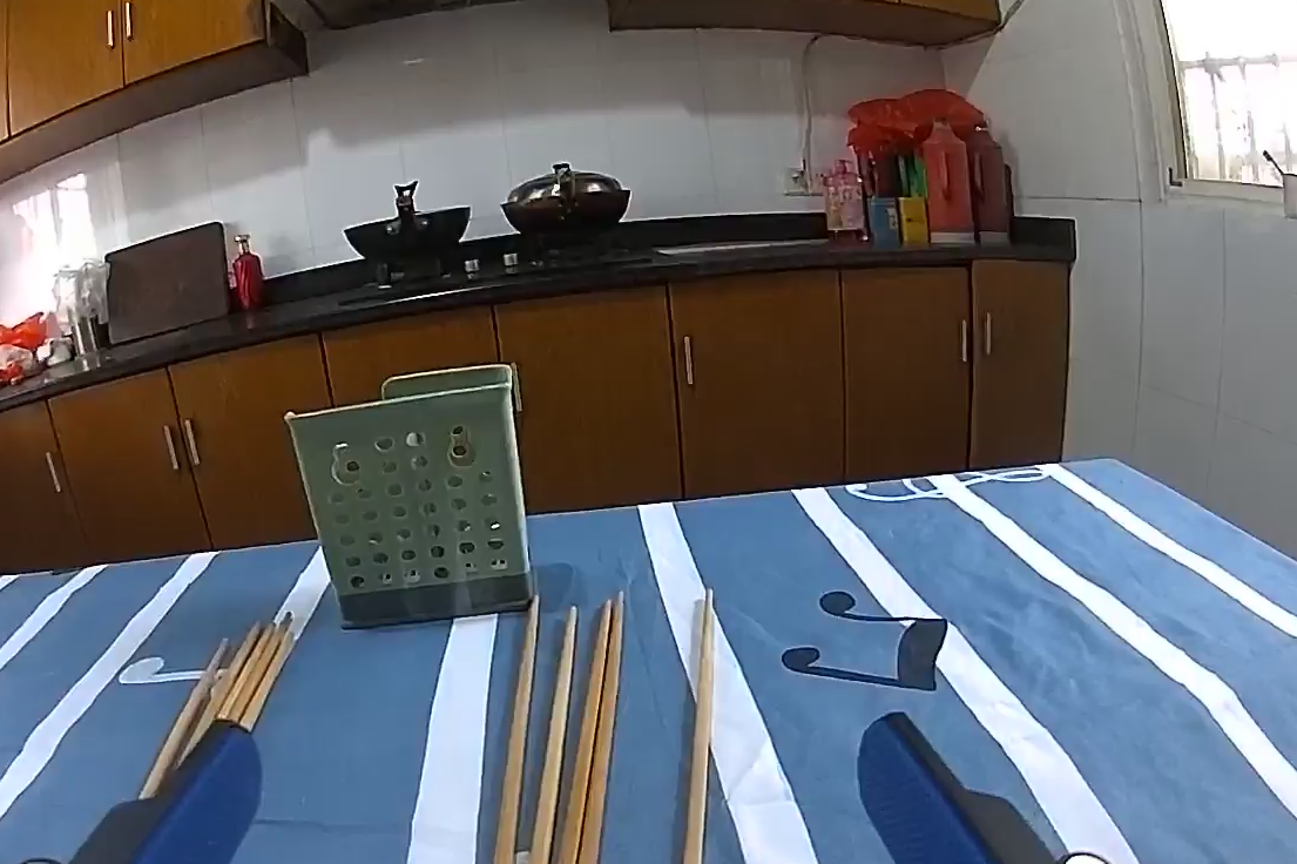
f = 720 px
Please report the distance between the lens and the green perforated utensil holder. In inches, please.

16.4

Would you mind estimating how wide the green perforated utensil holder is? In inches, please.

5.0

